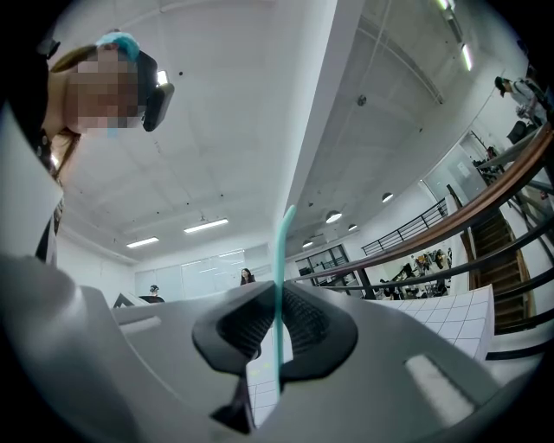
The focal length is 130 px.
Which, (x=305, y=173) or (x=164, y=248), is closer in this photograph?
(x=305, y=173)

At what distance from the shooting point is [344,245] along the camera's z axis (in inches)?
260.26

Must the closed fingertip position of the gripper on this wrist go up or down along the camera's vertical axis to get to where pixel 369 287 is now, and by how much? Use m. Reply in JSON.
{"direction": "down", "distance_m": 0.474}

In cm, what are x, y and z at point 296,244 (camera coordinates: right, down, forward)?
(87.8, 126.7, 628.0)

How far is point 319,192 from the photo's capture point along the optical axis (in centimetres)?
417.6

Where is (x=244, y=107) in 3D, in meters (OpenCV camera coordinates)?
(-0.601, -1.964, 1.859)

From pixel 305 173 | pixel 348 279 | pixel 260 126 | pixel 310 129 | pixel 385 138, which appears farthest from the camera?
pixel 348 279

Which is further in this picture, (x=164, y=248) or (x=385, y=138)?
(x=164, y=248)

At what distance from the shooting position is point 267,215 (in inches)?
178.15

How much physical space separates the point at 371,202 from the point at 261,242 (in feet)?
16.43

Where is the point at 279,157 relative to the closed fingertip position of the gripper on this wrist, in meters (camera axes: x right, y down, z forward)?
(0.016, -1.019, 1.854)

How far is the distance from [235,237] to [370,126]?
5.04 metres

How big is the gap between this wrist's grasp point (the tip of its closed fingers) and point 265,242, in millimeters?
4297

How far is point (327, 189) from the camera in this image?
4172 millimetres

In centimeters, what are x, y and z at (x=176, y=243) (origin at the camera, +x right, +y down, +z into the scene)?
(-361.9, 88.4, 388.2)

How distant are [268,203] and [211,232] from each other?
2313 millimetres

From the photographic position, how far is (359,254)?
6415mm

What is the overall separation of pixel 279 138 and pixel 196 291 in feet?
15.03

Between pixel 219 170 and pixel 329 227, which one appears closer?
pixel 219 170

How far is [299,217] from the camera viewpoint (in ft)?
16.71

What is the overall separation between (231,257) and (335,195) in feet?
14.03

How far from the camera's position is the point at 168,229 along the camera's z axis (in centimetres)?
387.5

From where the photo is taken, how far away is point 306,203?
14.678 feet

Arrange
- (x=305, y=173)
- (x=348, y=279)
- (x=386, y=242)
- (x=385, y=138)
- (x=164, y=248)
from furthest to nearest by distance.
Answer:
(x=348, y=279), (x=386, y=242), (x=164, y=248), (x=385, y=138), (x=305, y=173)

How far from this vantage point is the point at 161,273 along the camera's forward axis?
3.36 m

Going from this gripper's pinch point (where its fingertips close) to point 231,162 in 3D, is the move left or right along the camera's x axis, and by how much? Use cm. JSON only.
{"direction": "left", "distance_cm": 108.4}

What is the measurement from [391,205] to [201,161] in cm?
648.4
